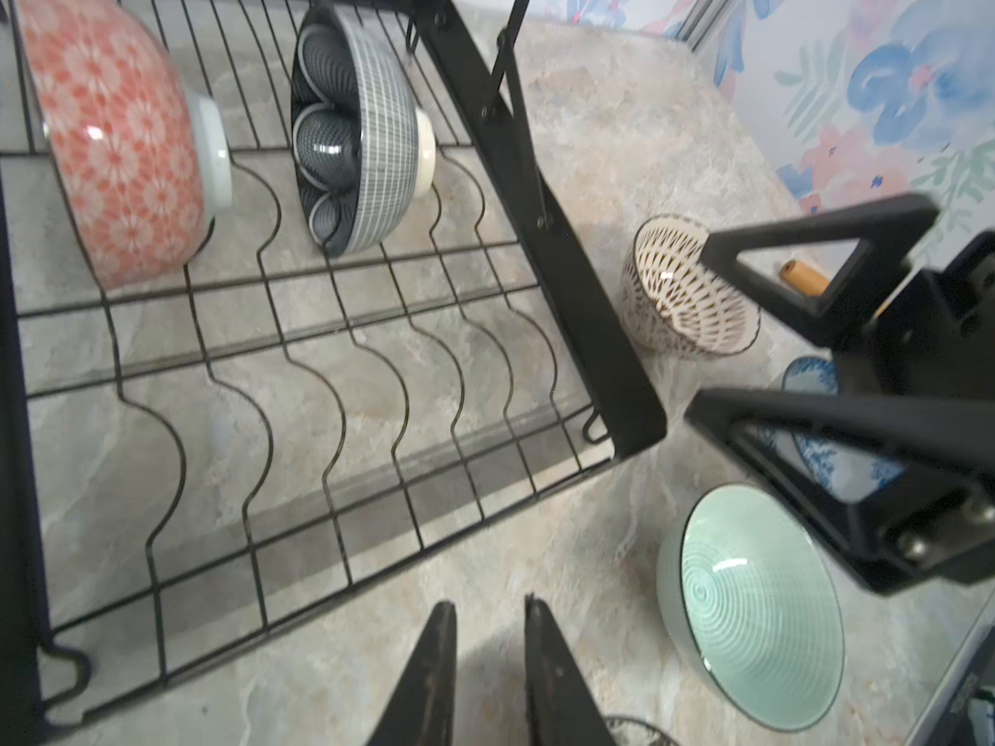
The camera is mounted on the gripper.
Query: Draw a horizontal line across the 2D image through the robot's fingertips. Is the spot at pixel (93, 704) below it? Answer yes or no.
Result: Yes
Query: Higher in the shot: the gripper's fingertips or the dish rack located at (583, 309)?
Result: The dish rack located at (583, 309)
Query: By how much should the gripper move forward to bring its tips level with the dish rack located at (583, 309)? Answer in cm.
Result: ~19.8 centimeters
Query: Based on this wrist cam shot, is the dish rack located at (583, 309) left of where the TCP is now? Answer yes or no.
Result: No
